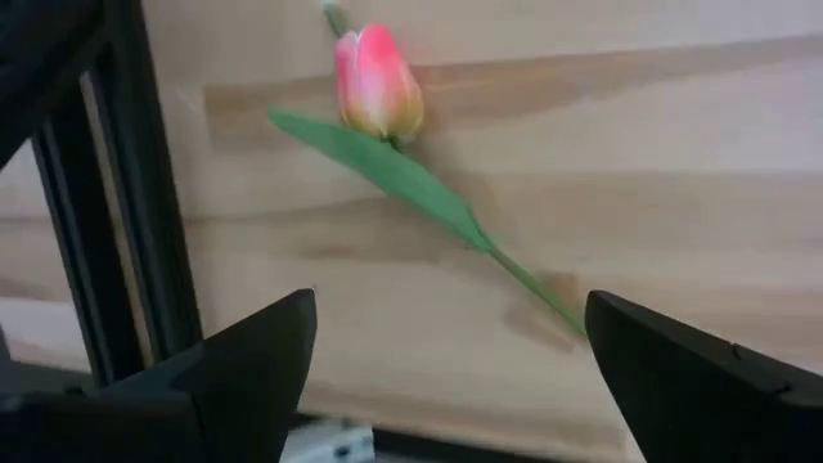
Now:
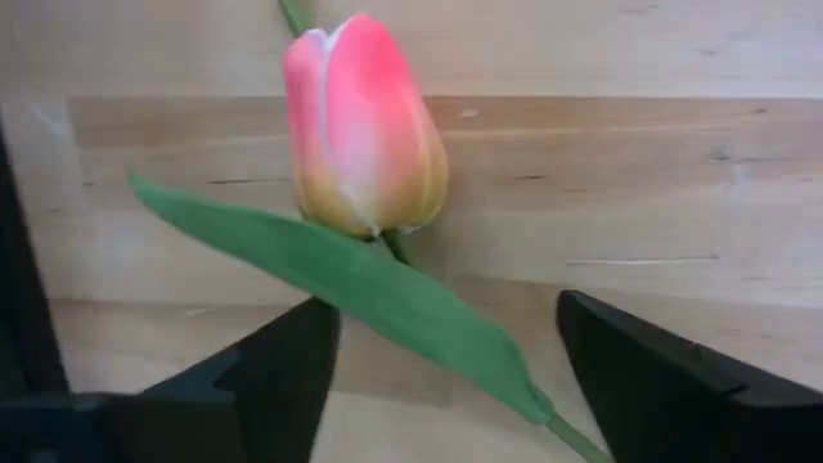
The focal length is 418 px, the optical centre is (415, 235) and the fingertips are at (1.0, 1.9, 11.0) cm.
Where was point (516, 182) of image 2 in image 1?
[468, 113]
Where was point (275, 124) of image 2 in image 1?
[326, 90]
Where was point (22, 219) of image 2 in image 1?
[172, 166]
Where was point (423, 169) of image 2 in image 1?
[407, 99]
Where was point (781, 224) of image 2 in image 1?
[612, 123]
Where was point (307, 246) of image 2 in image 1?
[348, 141]
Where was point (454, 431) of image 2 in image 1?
[443, 282]
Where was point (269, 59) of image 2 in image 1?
[321, 52]
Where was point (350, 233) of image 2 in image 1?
[370, 135]
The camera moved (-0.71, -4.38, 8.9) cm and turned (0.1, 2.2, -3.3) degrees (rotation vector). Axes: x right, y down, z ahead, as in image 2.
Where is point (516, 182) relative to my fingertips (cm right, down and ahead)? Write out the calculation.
In image 1: (468, 113)
Lens distortion: small
Corrected for the turn = (468, 113) rotated by (-0.1, -2.2, 3.3) degrees = (459, 117)
Shift in y = 117 − 182 = -65 px
Pixels from centre = 117 − 235 = -118 px
Depth = (focal length × move down − pixels from centre × move ahead) ÷ shift = (418 × (-4.38) − (-118) × 8.9) ÷ (-65) = (-1830.84 − (-1050.2)) ÷ (-65) = -780.64 ÷ (-65) = 12.0 cm
Right of the camera = (x − centre x) × depth ÷ focal length = (516 − 415) × 12.0 ÷ 418 = 2.9 cm
Down from the camera = (y − centre y) × depth ÷ focal length = (182 − 235) × 12.0 ÷ 418 = -1.5 cm
Offset = (right, down, depth) − fingertips = (2.9, -1.5, 12.0) − (1.0, 1.9, 11.0) = (1.9, -3.4, 1.0) cm
Between the fingers? no
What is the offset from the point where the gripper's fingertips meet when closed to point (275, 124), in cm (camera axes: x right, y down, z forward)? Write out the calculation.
In image 1: (326, 90)
Lens distortion: small
Corrected for the turn = (326, 90) rotated by (-0.1, -2.2, 3.3) degrees = (318, 84)
Shift in x = 318 − 275 = 43 px
Pixels from centre = 318 − 415 = -97 px
Depth = (focal length × move right − pixels from centre × move ahead) ÷ shift = (418 × (-0.71) − (-97) × 8.9) ÷ 43 = (-296.78 − (-863.3)) ÷ 43 = 566.52 ÷ 43 = 13.2 cm
Right of the camera = (x − centre x) × depth ÷ focal length = (275 − 415) × 13.2 ÷ 418 = -4.4 cm
Down from the camera = (y − centre y) × depth ÷ focal length = (124 − 235) × 13.2 ÷ 418 = -3.5 cm
Offset = (right, down, depth) − fingertips = (-4.4, -3.5, 13.2) − (1.0, 1.9, 11.0) = (-5.4, -5.4, 2.2) cm
Between the fingers? no
